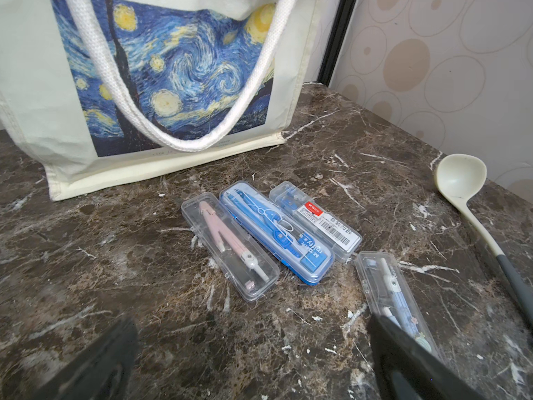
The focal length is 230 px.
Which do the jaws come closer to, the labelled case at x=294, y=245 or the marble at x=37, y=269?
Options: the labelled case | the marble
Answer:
the labelled case
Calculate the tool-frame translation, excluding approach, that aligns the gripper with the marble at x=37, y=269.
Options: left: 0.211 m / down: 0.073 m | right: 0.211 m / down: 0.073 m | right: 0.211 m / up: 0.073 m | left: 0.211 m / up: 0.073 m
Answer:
left: 0.211 m / down: 0.073 m
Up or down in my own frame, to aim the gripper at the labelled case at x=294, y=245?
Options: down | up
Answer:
down
